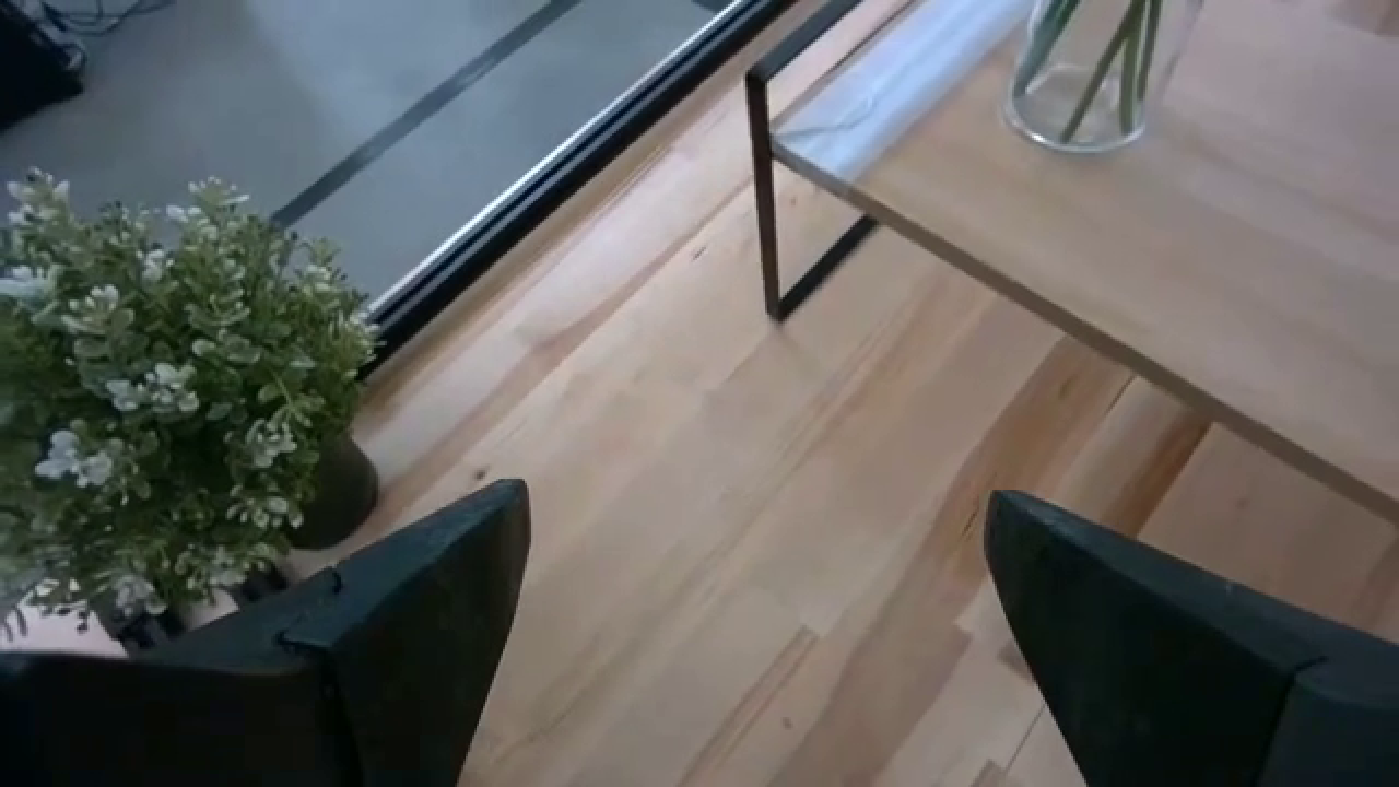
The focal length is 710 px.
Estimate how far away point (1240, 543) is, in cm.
34.8
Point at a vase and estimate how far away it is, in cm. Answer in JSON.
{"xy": [1104, 44], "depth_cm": 25.5}
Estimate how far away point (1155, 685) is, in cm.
7.3
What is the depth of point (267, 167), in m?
1.859
